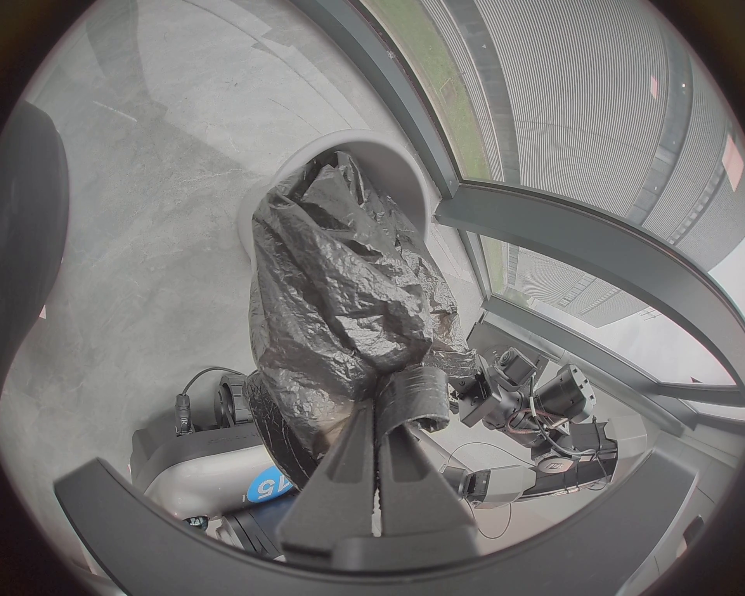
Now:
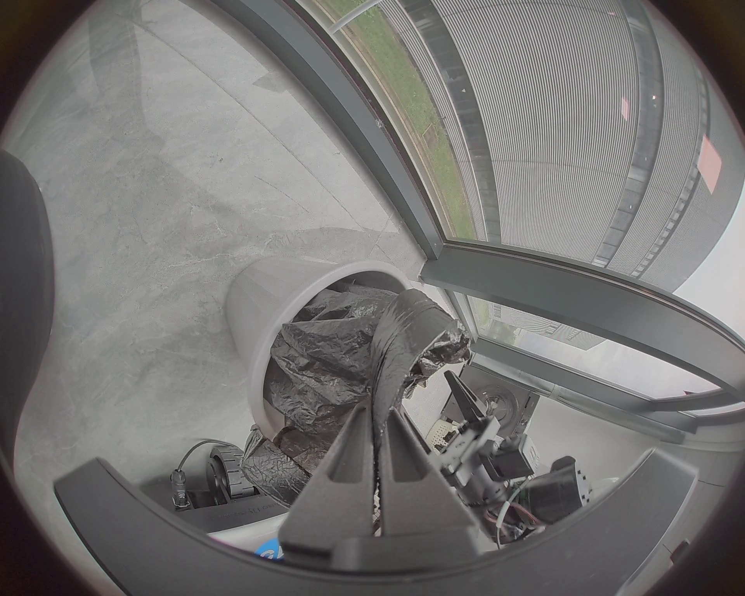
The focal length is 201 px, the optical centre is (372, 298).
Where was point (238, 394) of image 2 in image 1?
[247, 317]
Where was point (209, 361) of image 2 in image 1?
[219, 279]
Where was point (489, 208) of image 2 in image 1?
[506, 144]
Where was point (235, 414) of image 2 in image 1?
[244, 339]
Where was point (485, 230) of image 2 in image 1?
[502, 168]
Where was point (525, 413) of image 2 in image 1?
[533, 377]
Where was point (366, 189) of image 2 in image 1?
[379, 117]
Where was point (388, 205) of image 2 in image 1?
[402, 136]
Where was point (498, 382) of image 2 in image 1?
[508, 342]
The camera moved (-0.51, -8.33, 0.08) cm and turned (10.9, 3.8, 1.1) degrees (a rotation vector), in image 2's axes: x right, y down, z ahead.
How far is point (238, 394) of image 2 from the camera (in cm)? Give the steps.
In image 1: (247, 317)
Lens distortion: too large to triangulate
Depth by eye: about 34.0 cm
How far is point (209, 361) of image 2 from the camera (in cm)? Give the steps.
In image 1: (219, 279)
Lens distortion: too large to triangulate
Depth by eye: about 28.8 cm
